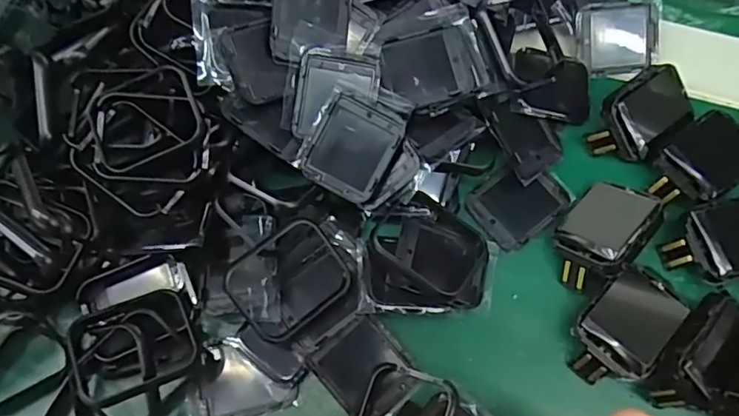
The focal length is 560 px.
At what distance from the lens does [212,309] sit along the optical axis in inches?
8.93

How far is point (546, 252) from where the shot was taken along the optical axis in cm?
24.4

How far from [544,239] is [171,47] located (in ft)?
0.609

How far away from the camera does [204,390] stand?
8.98 inches

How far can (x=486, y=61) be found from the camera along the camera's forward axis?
243mm

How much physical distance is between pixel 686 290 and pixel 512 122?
0.335ft

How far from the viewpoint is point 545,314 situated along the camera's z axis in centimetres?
23.8

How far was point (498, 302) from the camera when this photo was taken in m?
0.239

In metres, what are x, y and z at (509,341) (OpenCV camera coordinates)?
(0.059, 0.056, 0.237)

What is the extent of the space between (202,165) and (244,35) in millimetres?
55

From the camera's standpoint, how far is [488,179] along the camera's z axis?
25.6 cm

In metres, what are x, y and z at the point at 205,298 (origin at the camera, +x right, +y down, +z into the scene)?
(-0.067, 0.037, 0.231)

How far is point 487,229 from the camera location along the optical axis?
24.7 centimetres

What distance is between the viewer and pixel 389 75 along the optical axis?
0.789 ft

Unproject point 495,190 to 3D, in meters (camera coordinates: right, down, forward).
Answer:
(0.057, -0.008, 0.255)

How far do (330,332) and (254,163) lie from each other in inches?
3.33

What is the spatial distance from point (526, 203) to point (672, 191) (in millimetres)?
62

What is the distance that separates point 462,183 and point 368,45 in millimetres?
74
